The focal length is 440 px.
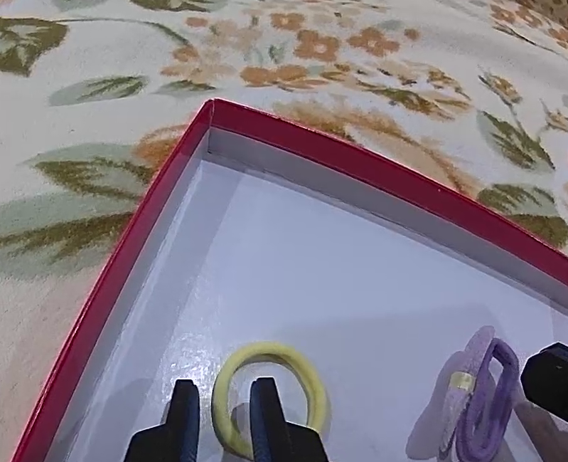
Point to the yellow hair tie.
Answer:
(303, 370)

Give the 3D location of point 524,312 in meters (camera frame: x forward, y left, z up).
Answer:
(0.187, -0.117, -0.035)

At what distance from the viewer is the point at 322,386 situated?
0.138m

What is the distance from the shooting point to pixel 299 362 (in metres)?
0.140

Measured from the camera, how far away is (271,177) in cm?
18.4

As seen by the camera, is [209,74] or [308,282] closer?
[308,282]

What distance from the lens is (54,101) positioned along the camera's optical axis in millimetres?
203

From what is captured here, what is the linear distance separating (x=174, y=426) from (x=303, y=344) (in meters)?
0.064

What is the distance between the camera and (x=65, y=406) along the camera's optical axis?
0.100 meters

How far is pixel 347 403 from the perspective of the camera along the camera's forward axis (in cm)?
14.0

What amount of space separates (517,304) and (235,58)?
0.204 meters

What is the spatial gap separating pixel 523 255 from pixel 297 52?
0.178m

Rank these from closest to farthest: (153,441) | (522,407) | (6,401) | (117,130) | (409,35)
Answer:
(153,441) → (6,401) → (522,407) → (117,130) → (409,35)

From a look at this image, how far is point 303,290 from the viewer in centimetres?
15.9

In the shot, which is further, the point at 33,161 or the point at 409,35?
the point at 409,35

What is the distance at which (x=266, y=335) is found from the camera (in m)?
0.146

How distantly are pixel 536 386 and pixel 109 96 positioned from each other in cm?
23.3

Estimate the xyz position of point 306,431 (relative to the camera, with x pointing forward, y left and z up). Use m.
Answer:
(0.093, -0.006, -0.045)
